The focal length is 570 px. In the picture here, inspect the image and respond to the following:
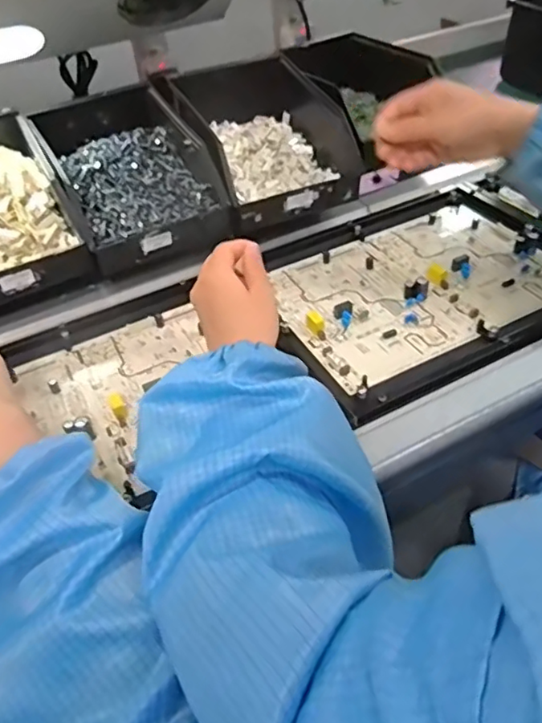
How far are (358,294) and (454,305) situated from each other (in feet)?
0.311

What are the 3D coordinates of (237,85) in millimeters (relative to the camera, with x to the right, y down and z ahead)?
(-42, -349, 706)

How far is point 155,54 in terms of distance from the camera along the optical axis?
32.37 inches

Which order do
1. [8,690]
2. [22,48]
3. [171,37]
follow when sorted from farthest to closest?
[171,37], [22,48], [8,690]

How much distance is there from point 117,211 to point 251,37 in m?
0.474

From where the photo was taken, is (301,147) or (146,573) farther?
(301,147)

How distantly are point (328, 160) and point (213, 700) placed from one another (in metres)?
0.587

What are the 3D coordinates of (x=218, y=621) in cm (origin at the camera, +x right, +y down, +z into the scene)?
(-2.4, 12.0, 26.9)

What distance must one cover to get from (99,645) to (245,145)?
585mm

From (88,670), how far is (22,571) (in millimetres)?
70

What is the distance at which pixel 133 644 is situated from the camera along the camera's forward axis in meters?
0.302

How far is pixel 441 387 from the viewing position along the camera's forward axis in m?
0.469

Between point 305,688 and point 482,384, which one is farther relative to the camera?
point 482,384

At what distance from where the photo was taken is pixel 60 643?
299 millimetres

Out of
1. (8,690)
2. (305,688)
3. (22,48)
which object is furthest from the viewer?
(22,48)

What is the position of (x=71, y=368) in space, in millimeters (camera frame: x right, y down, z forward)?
(-189, 6, 544)

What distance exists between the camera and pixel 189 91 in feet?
2.224

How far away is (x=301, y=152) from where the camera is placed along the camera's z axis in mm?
701

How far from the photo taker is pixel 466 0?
1.030m

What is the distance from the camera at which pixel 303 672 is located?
23.5cm

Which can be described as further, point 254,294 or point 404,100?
point 404,100

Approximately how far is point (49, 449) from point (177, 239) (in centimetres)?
30.4

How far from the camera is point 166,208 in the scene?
0.627 metres
